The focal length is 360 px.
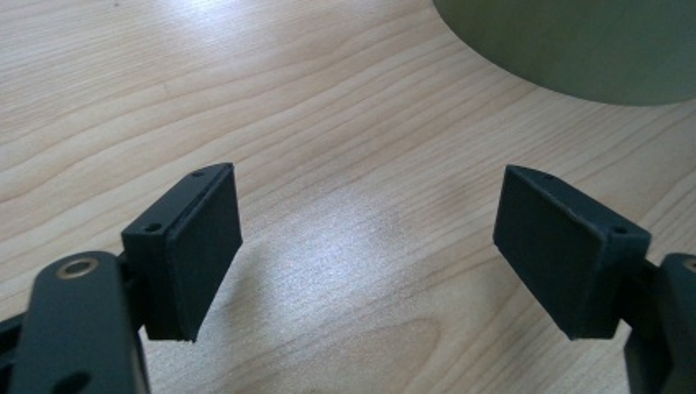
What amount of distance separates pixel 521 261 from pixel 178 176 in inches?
4.58

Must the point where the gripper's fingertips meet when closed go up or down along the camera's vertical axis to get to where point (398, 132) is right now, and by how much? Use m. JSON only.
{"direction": "up", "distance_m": 0.022}

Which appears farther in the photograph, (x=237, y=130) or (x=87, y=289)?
(x=237, y=130)

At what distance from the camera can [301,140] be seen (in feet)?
0.46

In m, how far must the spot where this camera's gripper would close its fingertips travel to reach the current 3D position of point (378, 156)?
0.03

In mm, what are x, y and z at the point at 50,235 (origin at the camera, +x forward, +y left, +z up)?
(116, 98, -13)

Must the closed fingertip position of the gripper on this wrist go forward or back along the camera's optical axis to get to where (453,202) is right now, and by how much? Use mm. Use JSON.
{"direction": "forward", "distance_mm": 23}

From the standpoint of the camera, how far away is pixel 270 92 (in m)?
0.15

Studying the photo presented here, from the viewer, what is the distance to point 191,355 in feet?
0.33

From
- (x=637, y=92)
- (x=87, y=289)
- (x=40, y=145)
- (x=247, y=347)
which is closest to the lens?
(x=87, y=289)

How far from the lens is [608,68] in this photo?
0.15 m

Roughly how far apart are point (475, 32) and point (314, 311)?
5.83 inches

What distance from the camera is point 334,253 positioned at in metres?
0.12

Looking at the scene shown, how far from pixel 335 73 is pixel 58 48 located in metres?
0.13

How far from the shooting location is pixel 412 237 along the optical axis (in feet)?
0.40

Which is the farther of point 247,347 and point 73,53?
point 73,53

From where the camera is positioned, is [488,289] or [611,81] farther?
[611,81]

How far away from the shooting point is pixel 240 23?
178 millimetres

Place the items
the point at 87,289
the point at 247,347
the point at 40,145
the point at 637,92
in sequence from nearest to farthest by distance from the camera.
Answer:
the point at 87,289
the point at 247,347
the point at 40,145
the point at 637,92

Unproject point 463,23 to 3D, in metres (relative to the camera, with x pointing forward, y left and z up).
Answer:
(0.174, -0.057, 0.085)

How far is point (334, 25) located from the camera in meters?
0.18

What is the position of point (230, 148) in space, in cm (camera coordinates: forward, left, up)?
(13.8, 4.5, 1.9)

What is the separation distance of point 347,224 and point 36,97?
140mm

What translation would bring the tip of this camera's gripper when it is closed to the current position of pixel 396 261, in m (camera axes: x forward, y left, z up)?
(0.010, -0.011, -0.026)

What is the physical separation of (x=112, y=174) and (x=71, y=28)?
0.10 m

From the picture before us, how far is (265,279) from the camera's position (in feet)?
0.37

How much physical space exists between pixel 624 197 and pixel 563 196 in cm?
7.8
